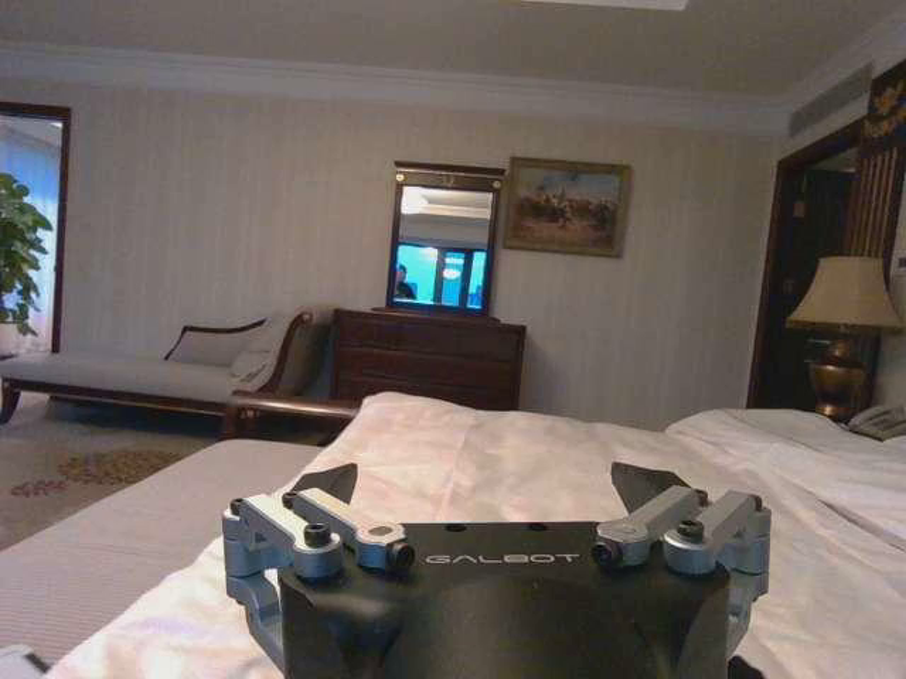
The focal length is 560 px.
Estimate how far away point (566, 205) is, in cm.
361.0
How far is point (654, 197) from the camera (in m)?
3.585
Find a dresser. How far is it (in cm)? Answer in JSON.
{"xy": [463, 361], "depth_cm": 323.5}
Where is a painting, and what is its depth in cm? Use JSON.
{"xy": [568, 205], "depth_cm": 360.9}
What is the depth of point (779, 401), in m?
3.341
